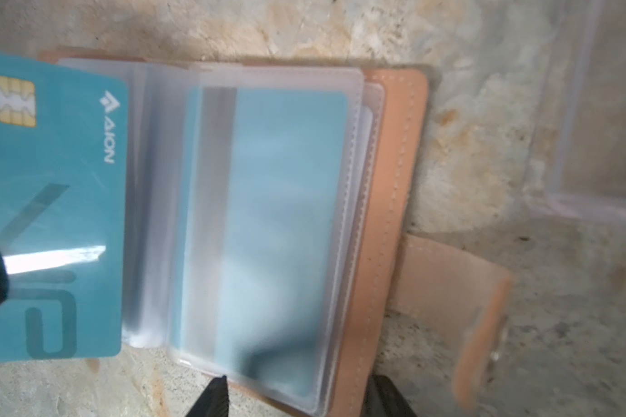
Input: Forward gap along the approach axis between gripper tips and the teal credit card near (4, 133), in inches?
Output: Around 0.9 in.
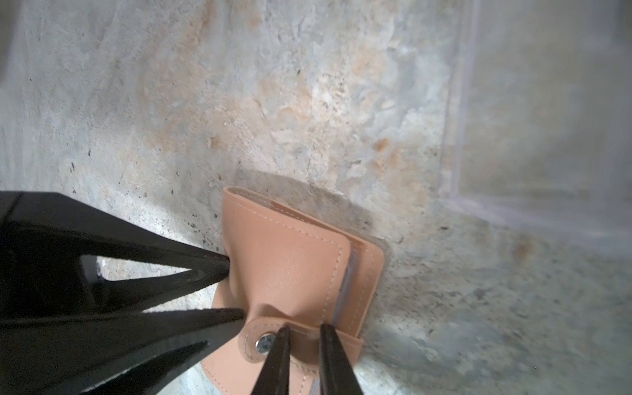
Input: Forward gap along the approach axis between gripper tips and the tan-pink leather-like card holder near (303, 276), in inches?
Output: Around 0.5 in.
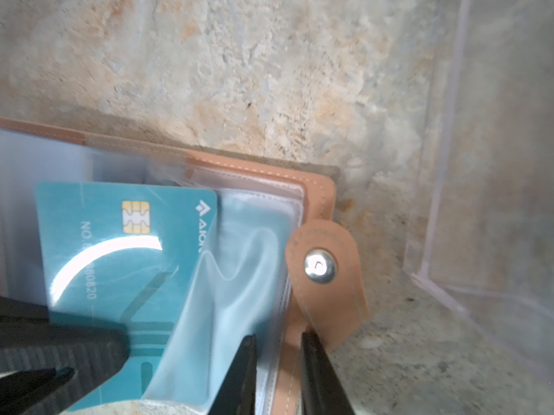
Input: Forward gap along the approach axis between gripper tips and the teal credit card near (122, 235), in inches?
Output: Around 0.5 in.
